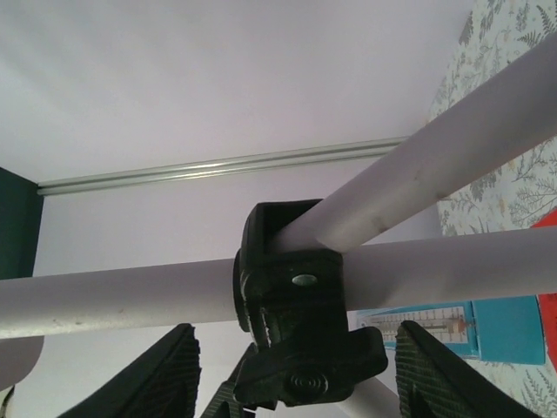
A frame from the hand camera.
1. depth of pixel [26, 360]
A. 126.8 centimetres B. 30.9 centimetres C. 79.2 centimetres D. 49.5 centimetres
B
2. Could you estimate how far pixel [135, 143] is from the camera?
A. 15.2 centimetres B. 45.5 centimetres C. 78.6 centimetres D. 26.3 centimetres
C
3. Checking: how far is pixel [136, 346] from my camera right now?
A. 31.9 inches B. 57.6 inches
A
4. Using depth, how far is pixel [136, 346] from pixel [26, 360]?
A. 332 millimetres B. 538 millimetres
B
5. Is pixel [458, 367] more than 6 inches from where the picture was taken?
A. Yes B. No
B
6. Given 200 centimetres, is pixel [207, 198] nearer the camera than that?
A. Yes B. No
A
